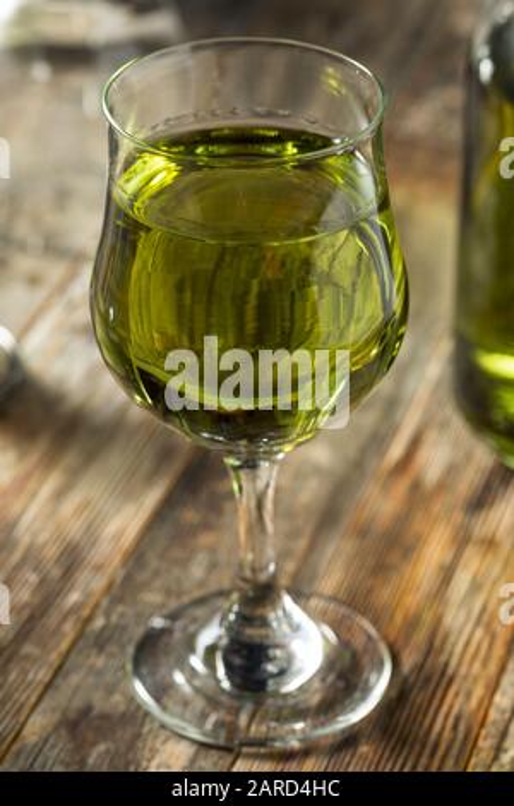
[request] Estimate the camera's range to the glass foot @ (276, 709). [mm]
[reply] approx. 630 mm
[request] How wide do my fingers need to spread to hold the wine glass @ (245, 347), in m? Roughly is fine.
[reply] approx. 0.07 m
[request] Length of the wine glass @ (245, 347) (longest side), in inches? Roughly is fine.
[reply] approx. 6 in
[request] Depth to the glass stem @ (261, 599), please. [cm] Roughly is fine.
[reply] approx. 64 cm
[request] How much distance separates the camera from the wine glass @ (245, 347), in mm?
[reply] approx. 561 mm
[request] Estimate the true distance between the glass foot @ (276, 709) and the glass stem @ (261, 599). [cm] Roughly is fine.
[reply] approx. 3 cm
